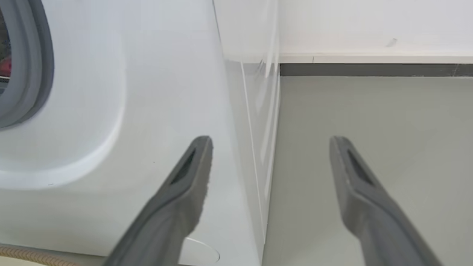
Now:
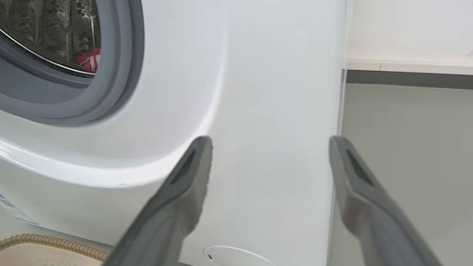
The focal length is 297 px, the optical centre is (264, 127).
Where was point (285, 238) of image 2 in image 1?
[213, 220]
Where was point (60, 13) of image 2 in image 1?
out of view
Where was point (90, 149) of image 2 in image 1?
[15, 153]
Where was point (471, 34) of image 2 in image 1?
[389, 26]
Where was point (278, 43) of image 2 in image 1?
[165, 44]
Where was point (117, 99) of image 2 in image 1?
[34, 103]
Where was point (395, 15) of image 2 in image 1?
[322, 10]
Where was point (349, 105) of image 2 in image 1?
[287, 97]
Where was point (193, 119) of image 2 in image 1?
[110, 116]
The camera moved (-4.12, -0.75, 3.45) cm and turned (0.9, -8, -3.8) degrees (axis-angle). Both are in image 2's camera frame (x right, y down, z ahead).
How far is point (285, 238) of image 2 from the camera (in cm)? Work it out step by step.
Match in image 1: (213, 220)
Lens distortion: small
Corrected for the turn = (213, 220) rotated by (-0.9, 8, 3.8) degrees = (249, 221)
Shift in x = 249 - 285 = -36 px
Pixels from centre = 249 - 264 = -15 px
Depth = (focal length * move right - pixels from centre * move ahead) / shift = (297 * (-4.12) - (-15) * 3.45) / (-36) = (-1223.64 - (-51.75)) / (-36) = -1171.89 / (-36) = 32.6 cm
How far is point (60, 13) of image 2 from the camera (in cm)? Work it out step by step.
Match in image 1: out of view, so can't triangulate
Depth by eye ~ 55.4 cm
